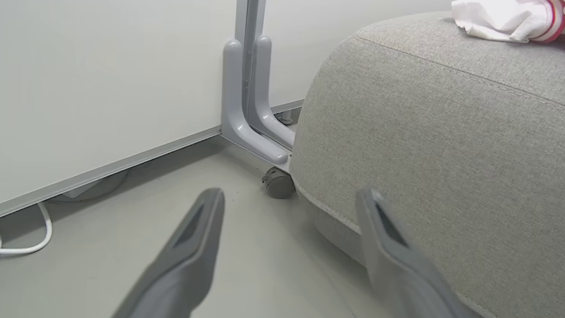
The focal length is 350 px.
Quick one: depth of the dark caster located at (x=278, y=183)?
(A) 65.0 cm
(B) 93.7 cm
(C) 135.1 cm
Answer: A
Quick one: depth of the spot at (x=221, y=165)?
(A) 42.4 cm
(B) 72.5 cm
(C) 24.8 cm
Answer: B
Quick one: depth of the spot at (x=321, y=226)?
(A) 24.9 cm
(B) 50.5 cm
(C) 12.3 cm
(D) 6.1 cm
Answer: B
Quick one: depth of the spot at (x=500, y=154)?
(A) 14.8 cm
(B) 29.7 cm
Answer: B
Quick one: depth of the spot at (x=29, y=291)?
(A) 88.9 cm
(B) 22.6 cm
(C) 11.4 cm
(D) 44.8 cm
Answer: D
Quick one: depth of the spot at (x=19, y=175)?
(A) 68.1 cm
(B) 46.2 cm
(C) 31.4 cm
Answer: B
